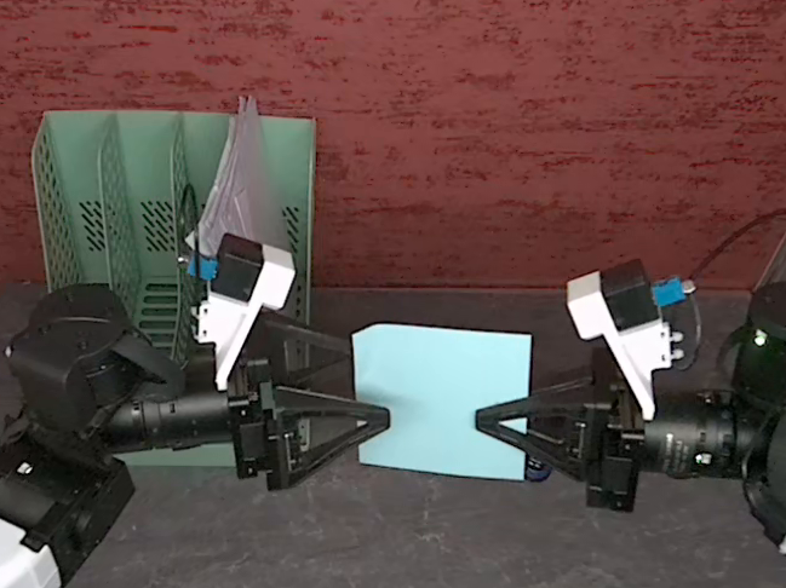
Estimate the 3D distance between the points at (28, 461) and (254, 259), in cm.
18.7
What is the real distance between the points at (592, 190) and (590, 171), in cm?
3.8
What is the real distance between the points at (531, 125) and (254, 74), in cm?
33.8
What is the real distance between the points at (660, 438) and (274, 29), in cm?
65.3
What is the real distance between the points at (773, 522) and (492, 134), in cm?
68.7
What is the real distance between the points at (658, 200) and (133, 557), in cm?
80.1
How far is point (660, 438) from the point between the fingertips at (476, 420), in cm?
11.7
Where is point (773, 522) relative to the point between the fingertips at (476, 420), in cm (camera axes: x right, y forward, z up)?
15.2, -9.4, -5.3
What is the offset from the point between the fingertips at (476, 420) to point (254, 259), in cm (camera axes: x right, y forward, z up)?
-14.6, -6.5, 10.1
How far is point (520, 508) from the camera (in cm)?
102.1
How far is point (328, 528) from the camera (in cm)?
99.9
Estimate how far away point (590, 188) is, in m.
1.135
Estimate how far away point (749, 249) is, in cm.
121.9
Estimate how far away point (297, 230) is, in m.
1.160
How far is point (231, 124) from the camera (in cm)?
98.7
